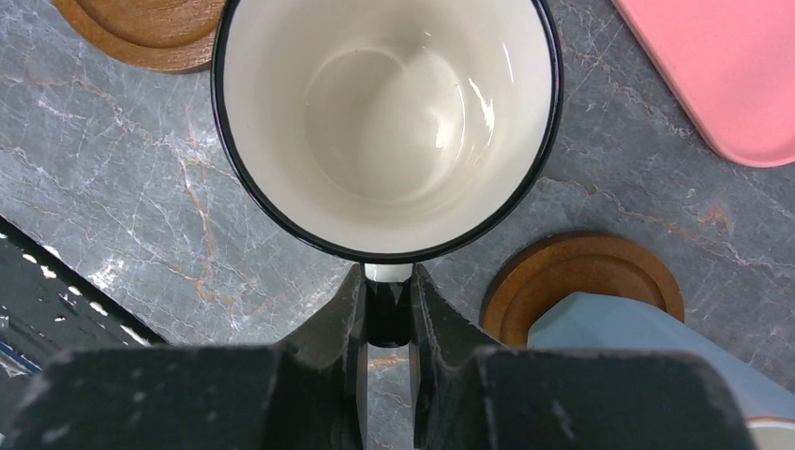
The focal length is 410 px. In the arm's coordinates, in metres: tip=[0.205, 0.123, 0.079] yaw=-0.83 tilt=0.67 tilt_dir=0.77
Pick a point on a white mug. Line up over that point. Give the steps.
White mug: at (404, 128)
Spot straight below the gripper: (394, 229)
Error right in the image ~ 0.004 m
Error up in the image ~ 0.052 m
Image right, in the arm's axes = (cos(yaw), sin(yaw)) = (cos(-0.83), sin(-0.83)) = (0.675, -0.738)
Image up, in the arm's axes = (-sin(yaw), cos(yaw)) = (0.738, 0.675)
Move = error right * image right + error up * image up = 0.004 * (0.675, -0.738) + 0.052 * (0.738, 0.675) = (0.041, 0.032) m
Goal = tip + move = (0.205, 0.123) + (0.041, 0.032) = (0.246, 0.155) m
Distance to move = sqrt(0.041**2 + 0.032**2) = 0.052 m
Lined up already (within 0.02 m)? 0.052 >= 0.02, so no
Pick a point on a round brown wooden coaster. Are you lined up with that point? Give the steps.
Round brown wooden coaster: at (580, 262)
Spot straight below the gripper: (394, 229)
Error right in the image ~ 0.097 m
Error up in the image ~ -0.014 m
Image right, in the arm's axes = (cos(yaw), sin(yaw)) = (cos(-0.83), sin(-0.83)) = (0.675, -0.738)
Image up, in the arm's axes = (-sin(yaw), cos(yaw)) = (0.738, 0.675)
Move = error right * image right + error up * image up = 0.097 * (0.675, -0.738) + (-0.014) * (0.738, 0.675) = (0.055, -0.081) m
Goal = tip + move = (0.205, 0.123) + (0.055, -0.081) = (0.260, 0.042) m
Distance to move = sqrt(0.055**2 + (-0.081)**2) = 0.098 m
Lined up (within 0.02 m)? 0.098 >= 0.02, so no
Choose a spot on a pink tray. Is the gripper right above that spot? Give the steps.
Pink tray: at (719, 42)
Spot straight below the gripper: (394, 229)
Error right in the image ~ 0.155 m
Error up in the image ~ 0.094 m
Image right, in the arm's axes = (cos(yaw), sin(yaw)) = (cos(-0.83), sin(-0.83)) = (0.675, -0.738)
Image up, in the arm's axes = (-sin(yaw), cos(yaw)) = (0.738, 0.675)
Move = error right * image right + error up * image up = 0.155 * (0.675, -0.738) + 0.094 * (0.738, 0.675) = (0.174, -0.051) m
Goal = tip + move = (0.205, 0.123) + (0.174, -0.051) = (0.379, 0.072) m
Distance to move = sqrt(0.174**2 + (-0.051)**2) = 0.181 m
Lined up (within 0.02 m)? 0.181 >= 0.02, so no
